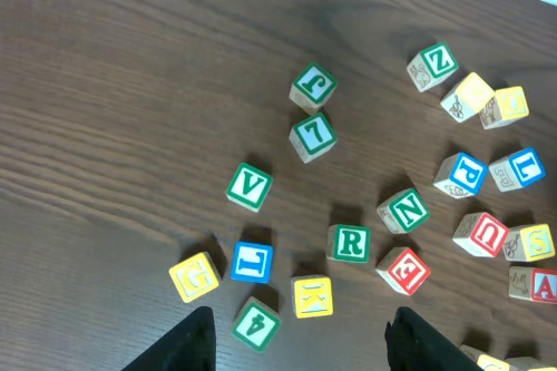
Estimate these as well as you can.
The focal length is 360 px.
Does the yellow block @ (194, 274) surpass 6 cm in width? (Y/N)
N
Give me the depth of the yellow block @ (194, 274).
I'd say 28.3 cm.
